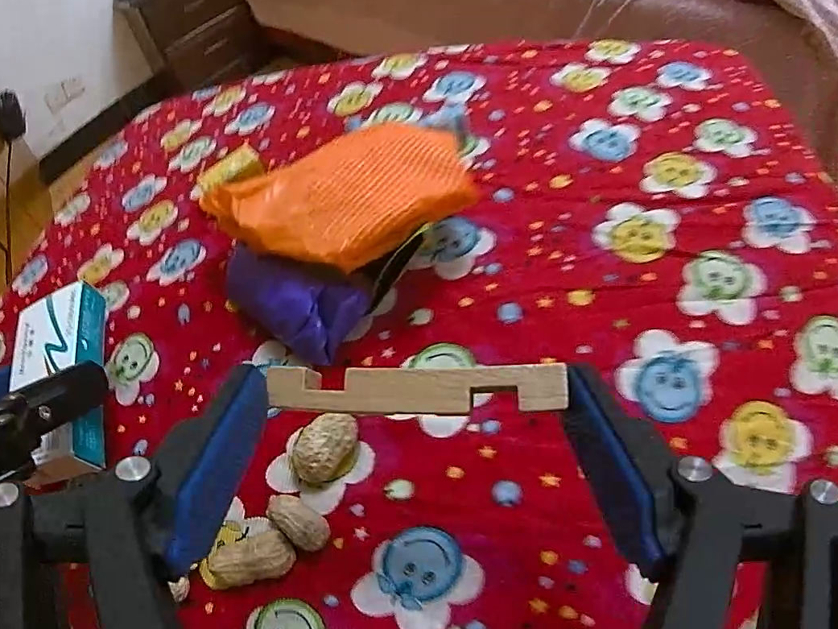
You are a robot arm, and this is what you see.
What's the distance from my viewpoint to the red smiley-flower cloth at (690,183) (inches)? ~8.7 inches
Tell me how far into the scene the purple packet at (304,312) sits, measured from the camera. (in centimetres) ~18.6 centimetres
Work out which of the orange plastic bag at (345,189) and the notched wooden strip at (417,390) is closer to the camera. The notched wooden strip
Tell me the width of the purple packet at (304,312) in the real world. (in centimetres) ~3.3 centimetres
